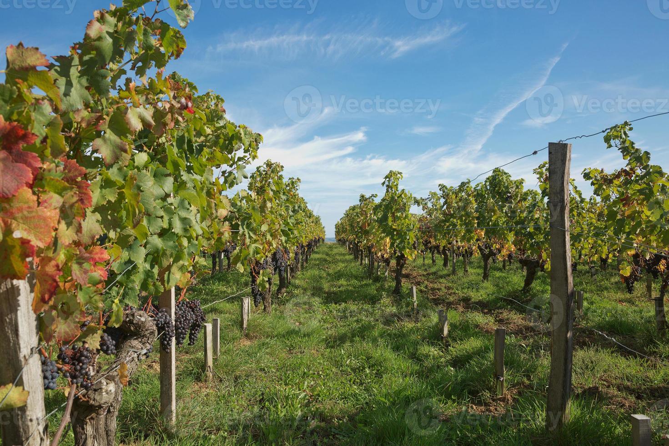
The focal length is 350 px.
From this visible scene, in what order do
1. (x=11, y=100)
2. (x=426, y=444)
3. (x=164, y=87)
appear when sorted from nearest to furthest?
(x=11, y=100)
(x=164, y=87)
(x=426, y=444)

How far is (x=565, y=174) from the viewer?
3.20 metres

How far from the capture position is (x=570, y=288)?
3.10m

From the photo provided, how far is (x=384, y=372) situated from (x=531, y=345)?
8.52 feet

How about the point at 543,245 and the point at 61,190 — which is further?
the point at 543,245

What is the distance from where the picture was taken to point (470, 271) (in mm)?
14430

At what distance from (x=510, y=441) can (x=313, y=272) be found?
41.3ft

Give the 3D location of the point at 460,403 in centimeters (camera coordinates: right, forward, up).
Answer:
(143, 393, -206)

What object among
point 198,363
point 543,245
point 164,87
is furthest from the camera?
point 543,245

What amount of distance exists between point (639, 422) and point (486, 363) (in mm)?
2207

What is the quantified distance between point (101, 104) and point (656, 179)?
652cm

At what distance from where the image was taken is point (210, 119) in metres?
3.49

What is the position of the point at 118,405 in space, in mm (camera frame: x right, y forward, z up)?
(-1511, 2420, -1274)

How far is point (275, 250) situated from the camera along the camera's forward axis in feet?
24.0

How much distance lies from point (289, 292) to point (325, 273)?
502cm

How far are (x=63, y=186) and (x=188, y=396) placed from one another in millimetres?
3388

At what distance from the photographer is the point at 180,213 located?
2.42m

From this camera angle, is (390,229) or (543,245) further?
(390,229)

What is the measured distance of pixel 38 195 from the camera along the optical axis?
4.43 feet

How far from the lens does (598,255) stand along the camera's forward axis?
9.28 metres

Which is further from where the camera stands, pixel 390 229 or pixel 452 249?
pixel 452 249

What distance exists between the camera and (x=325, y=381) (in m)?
4.45

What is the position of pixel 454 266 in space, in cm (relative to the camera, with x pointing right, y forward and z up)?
(470, 1359, -169)
